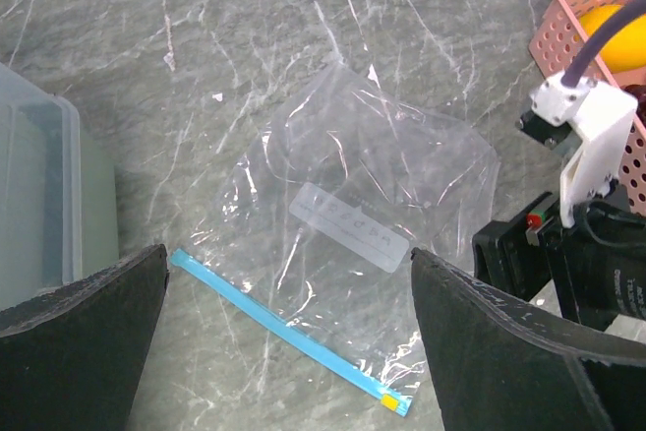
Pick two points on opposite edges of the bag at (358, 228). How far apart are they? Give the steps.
True span ≈ 28.5 cm
Edges: (286, 339), (433, 114)
Span in pixels = √((433 - 286)² + (339 - 114)²) = 269 px
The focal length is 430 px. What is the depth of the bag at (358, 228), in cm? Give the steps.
Distance from the camera = focal length · true span / span in pixels = 430 · 28.5 / 269 = 45.6 cm
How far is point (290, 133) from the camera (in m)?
0.467
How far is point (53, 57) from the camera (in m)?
0.502
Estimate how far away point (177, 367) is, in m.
0.399
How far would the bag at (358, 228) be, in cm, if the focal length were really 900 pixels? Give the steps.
Distance from the camera = focal length · true span / span in pixels = 900 · 28.5 / 269 = 95.4 cm
